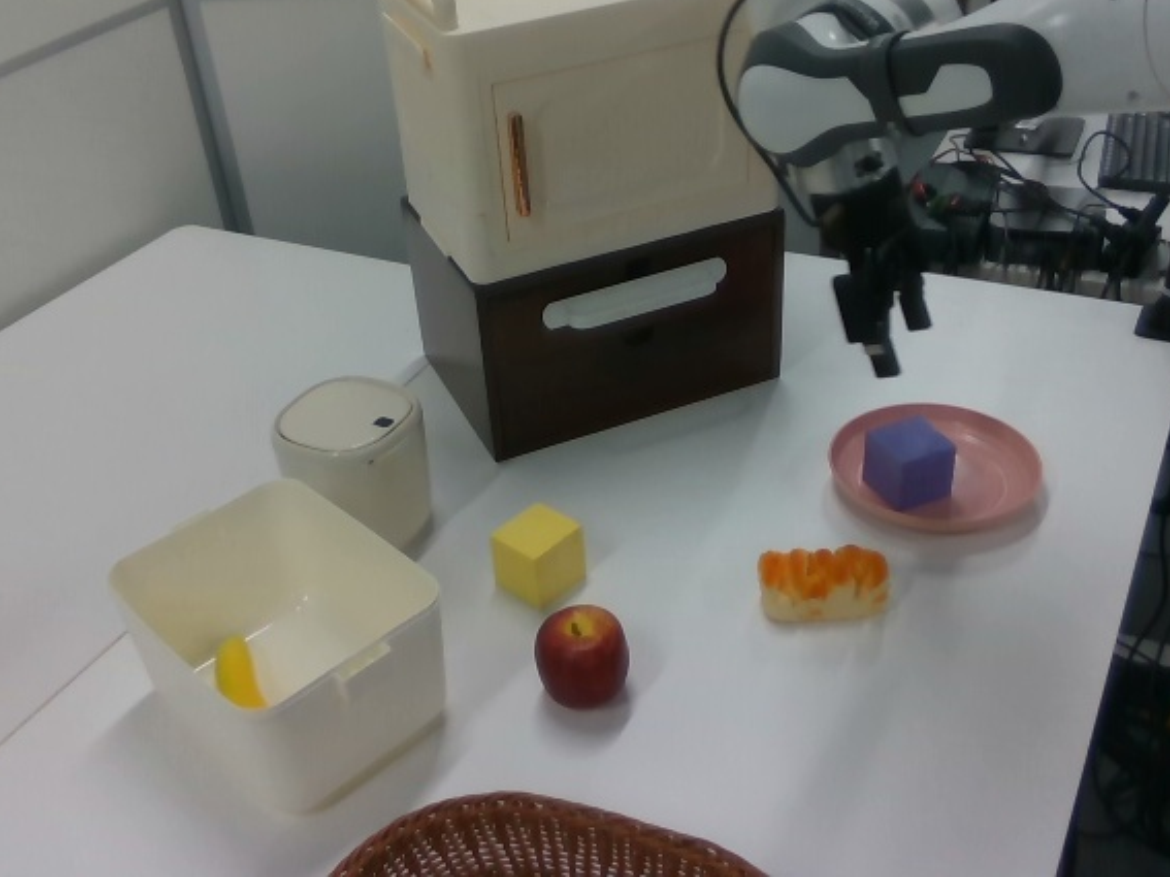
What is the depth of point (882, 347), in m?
1.051
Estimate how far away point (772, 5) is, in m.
0.972
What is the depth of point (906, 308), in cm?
113.2
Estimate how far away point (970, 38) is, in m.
0.750
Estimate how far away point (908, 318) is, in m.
1.136
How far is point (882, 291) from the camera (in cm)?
105.8
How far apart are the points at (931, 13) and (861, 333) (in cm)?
26.3
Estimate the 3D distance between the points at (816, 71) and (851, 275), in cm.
22.7
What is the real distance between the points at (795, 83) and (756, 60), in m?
0.039
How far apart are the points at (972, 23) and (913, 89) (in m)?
0.053
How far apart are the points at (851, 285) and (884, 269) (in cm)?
4.9
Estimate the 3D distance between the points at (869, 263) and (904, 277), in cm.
8.0
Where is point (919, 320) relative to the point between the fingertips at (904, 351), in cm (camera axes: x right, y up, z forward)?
2.1, 2.8, 2.7
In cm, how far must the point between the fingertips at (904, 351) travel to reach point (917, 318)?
4.5
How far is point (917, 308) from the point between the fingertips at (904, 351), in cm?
4.8
